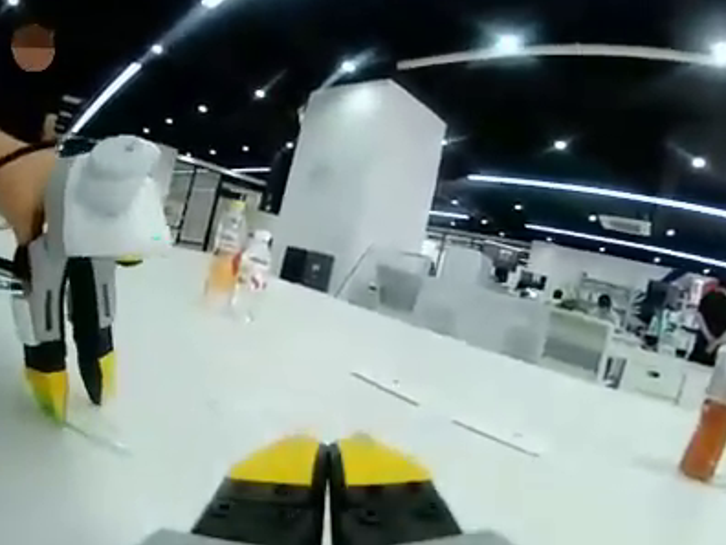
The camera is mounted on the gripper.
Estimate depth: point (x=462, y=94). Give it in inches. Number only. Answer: 138.7
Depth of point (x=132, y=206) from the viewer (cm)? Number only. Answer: 19.1
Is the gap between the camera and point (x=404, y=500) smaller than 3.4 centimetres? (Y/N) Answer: N
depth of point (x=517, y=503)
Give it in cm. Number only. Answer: 27.1
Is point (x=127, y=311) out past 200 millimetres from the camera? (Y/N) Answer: Y
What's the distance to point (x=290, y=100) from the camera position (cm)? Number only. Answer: 418.9
